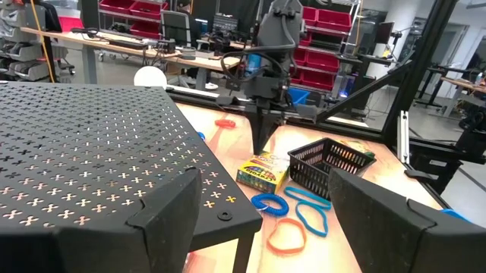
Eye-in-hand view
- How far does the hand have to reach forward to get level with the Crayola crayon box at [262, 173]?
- 28.2 centimetres
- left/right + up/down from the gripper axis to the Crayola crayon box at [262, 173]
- right: 1.9 centimetres / down: 14.5 centimetres
